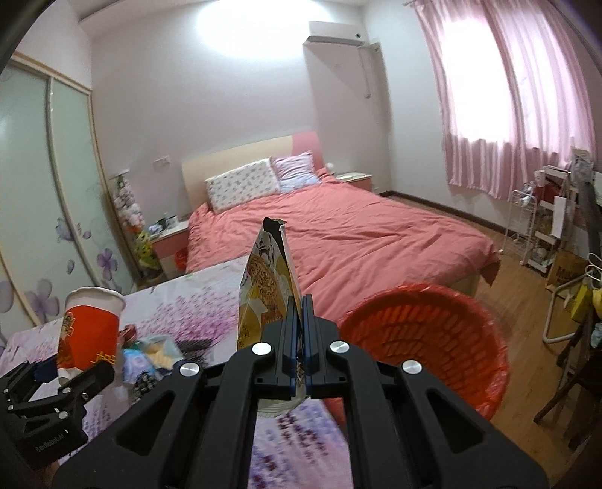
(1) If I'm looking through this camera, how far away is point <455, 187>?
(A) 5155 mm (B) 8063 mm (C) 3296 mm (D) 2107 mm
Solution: (D) 2107 mm
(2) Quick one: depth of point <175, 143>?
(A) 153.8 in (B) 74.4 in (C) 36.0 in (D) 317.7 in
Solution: (B) 74.4 in
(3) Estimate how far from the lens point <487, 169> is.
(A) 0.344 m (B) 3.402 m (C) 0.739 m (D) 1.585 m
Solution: (D) 1.585 m
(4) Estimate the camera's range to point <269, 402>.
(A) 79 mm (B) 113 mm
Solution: (B) 113 mm
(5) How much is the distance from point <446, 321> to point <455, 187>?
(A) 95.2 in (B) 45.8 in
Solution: (A) 95.2 in
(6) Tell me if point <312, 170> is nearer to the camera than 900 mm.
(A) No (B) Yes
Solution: (A) No
